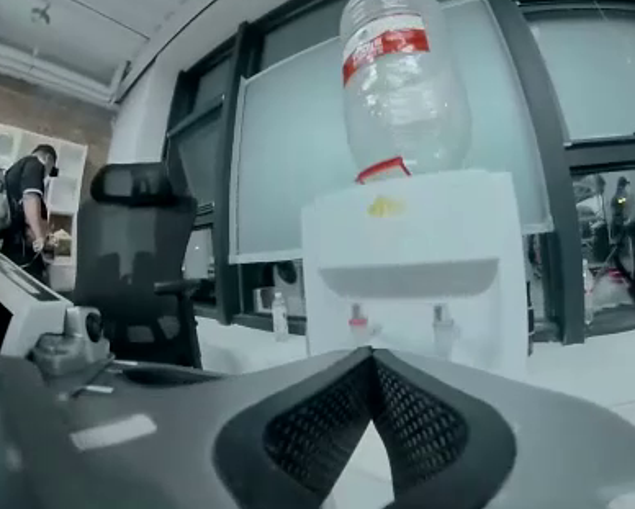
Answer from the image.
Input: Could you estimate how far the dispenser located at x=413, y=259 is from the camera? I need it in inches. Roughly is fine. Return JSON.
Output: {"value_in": 11}
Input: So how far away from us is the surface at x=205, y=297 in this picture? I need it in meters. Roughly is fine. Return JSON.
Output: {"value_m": 1.76}
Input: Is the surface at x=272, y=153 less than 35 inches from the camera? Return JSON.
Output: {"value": false}
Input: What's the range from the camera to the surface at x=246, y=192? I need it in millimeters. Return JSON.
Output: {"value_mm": 1476}
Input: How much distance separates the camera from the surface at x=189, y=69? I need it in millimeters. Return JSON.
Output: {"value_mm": 1989}
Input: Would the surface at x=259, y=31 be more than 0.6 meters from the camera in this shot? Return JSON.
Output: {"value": true}
